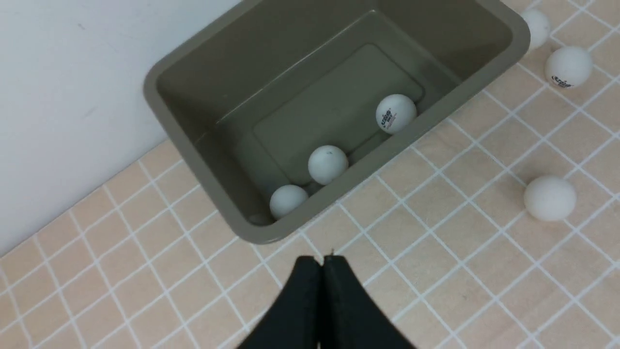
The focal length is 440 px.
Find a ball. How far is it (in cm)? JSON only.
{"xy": [550, 197], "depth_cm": 36.5}
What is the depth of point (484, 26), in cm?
39.4
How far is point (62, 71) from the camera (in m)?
0.384
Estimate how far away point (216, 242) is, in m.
0.446
